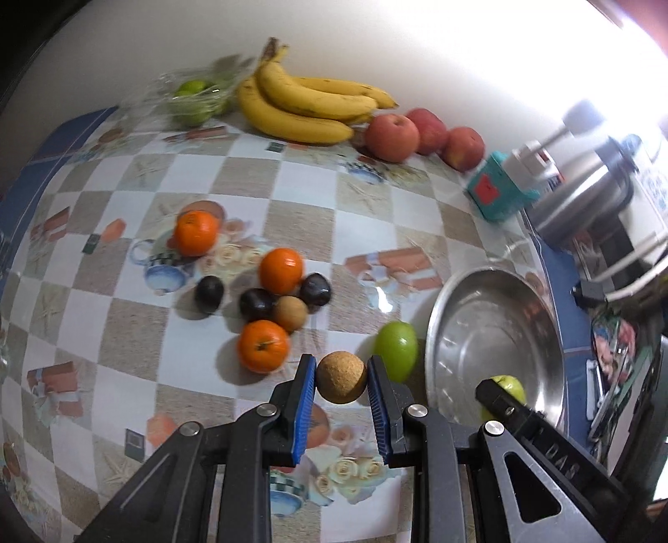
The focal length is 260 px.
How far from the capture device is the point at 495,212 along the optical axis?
31.0 cm

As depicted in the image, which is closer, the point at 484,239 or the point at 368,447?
the point at 368,447

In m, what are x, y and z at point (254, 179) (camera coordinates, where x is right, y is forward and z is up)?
(-0.089, 0.242, 0.121)

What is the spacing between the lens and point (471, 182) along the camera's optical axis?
0.329m

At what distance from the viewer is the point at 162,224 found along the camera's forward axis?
20.1 centimetres

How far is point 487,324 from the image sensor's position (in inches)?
9.87

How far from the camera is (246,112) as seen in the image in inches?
9.96

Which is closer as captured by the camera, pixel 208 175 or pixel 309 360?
pixel 309 360

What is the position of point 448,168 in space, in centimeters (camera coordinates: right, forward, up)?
(17.9, 35.6, 20.4)

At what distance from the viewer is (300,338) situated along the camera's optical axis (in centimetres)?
19.7

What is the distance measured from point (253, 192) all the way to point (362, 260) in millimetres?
130

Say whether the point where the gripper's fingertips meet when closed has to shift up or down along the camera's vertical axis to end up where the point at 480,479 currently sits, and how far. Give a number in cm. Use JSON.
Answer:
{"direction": "down", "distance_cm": 1.8}

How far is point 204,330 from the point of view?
0.179 metres

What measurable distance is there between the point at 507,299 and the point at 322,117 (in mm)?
320

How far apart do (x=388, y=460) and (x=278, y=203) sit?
0.771 feet

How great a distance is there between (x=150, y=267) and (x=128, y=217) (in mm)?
75

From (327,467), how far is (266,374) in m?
0.086

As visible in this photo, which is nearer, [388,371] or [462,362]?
[388,371]

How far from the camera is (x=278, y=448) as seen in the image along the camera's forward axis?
0.063 m

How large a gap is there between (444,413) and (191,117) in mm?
453

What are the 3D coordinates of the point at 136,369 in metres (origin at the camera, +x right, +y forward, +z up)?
(-0.160, 0.150, -0.060)

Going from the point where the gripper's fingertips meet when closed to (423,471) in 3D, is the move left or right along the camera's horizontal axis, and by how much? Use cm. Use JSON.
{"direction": "right", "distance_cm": 2.1}

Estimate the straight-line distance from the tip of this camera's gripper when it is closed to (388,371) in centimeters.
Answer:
6.2

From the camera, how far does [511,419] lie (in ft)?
0.391

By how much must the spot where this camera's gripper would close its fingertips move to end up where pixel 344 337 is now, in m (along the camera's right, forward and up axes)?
(0.005, 0.076, -0.001)

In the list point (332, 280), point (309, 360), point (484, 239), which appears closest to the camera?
point (309, 360)

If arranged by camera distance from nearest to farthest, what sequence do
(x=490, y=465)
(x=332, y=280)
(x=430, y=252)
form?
(x=490, y=465), (x=332, y=280), (x=430, y=252)
